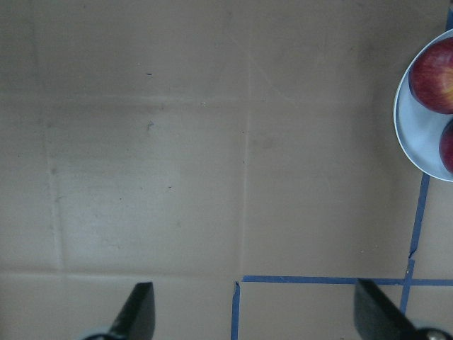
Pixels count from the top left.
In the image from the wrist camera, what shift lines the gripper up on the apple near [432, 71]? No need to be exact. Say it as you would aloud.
Right one hundred ninety-five millimetres, then up one hundred forty-three millimetres.

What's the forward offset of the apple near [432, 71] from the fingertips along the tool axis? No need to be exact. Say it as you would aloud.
One hundred eighty-four millimetres.

